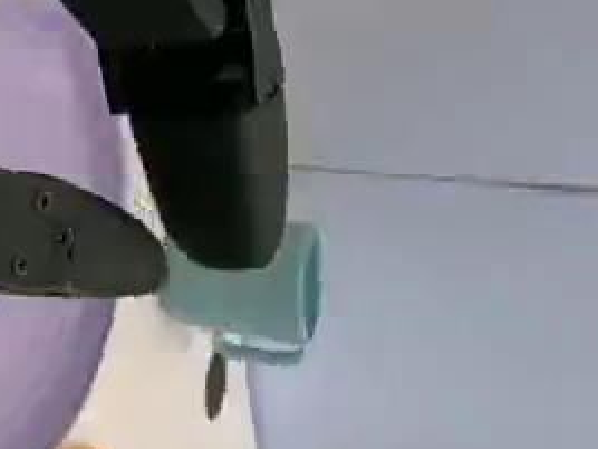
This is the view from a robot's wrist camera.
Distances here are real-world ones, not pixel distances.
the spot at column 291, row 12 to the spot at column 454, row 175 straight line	6.4 in
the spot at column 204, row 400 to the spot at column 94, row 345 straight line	11.2 in
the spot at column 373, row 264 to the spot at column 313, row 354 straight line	4.6 in
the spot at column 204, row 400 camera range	27.5 in
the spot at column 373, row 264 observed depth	27.9 in
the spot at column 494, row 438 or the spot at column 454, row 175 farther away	the spot at column 494, row 438
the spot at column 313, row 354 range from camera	30.8 in
